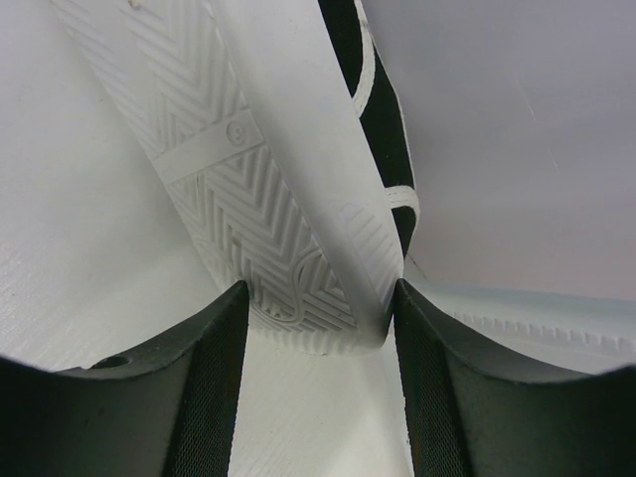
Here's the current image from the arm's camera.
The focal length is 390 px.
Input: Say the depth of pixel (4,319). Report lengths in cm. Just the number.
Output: 13.3
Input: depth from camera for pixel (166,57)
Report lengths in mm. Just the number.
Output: 113
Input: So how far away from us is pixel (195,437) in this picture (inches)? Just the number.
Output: 3.3
